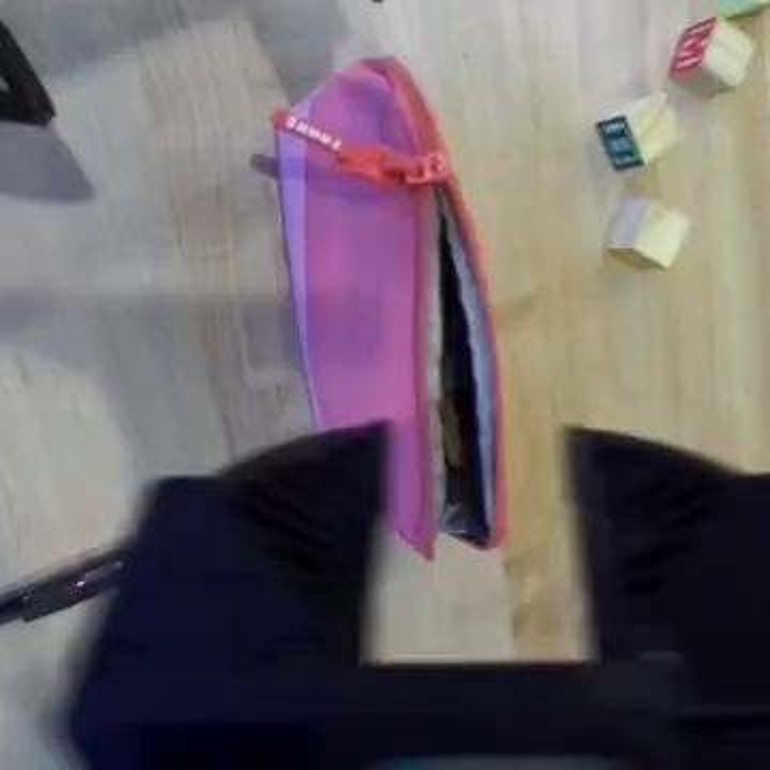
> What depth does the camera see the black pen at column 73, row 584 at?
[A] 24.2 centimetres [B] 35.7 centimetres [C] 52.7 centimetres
[B] 35.7 centimetres
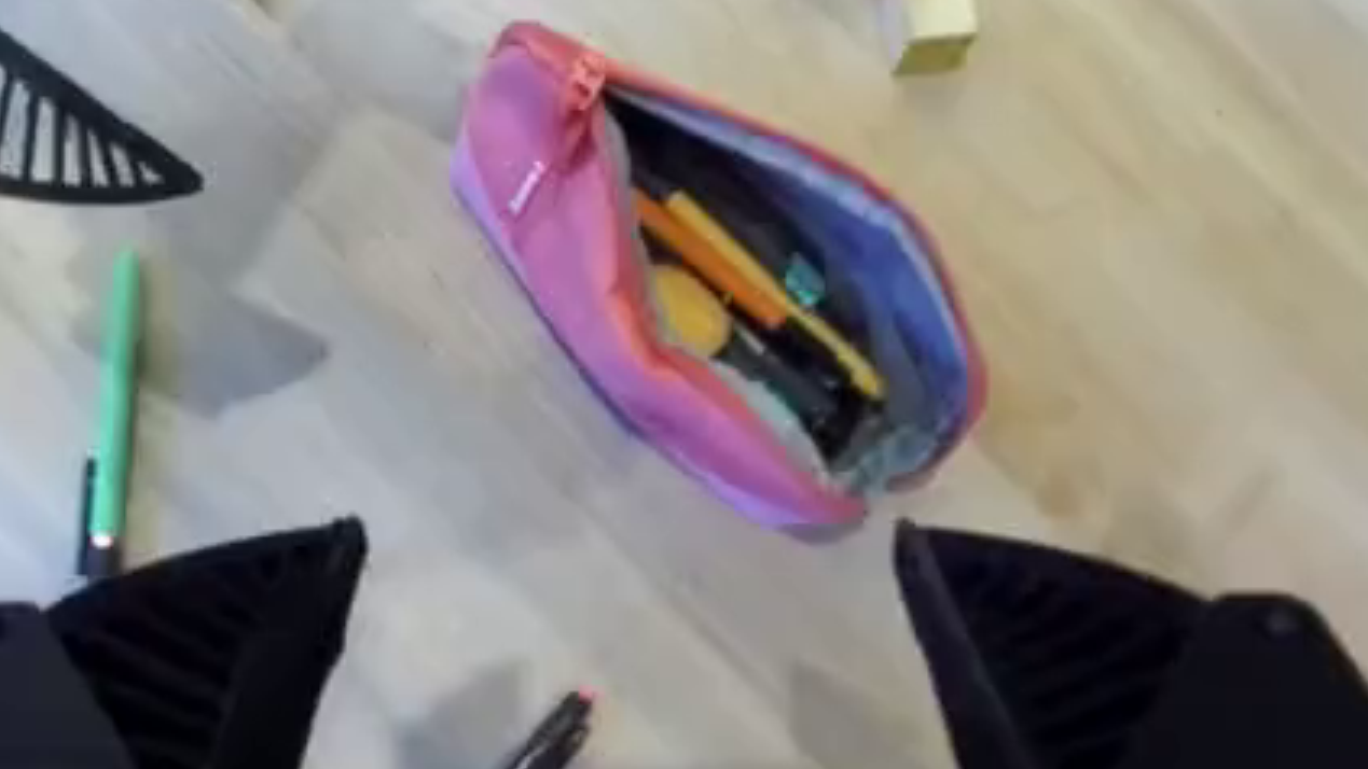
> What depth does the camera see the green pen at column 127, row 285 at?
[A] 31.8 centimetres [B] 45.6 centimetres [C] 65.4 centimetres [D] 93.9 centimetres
[B] 45.6 centimetres
